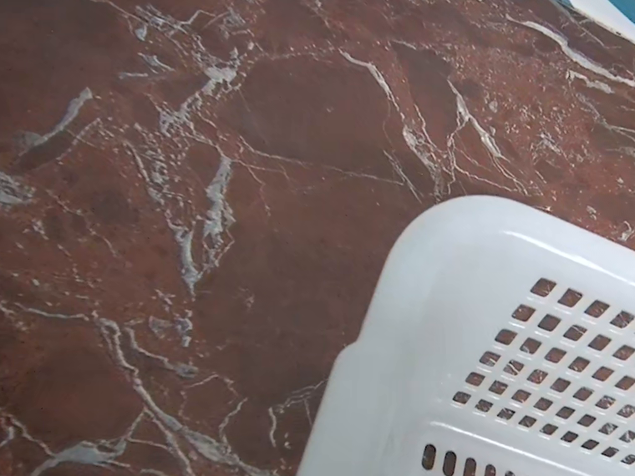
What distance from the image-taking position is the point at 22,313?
0.242m

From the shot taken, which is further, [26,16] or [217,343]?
[26,16]

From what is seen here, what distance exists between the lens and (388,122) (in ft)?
1.043

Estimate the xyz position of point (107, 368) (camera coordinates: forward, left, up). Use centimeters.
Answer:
(23.5, 7.5, -4.7)

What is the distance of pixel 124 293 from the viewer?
0.251 m

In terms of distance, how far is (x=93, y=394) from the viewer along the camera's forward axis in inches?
9.06

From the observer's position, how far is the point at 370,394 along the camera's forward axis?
0.441 feet

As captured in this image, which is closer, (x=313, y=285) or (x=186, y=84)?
(x=313, y=285)

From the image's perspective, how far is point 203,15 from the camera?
33.1 cm

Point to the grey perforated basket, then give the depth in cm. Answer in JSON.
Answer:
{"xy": [443, 229], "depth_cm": 16.1}

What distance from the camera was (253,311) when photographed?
0.254m

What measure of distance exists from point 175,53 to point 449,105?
14.6 cm

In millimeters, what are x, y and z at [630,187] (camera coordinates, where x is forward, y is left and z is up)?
(328, -200, 32)

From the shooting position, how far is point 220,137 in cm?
29.5

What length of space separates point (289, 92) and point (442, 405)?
0.573 feet

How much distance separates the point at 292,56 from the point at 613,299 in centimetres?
22.1

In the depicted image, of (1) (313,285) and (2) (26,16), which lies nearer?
(1) (313,285)

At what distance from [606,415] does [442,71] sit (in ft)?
0.717
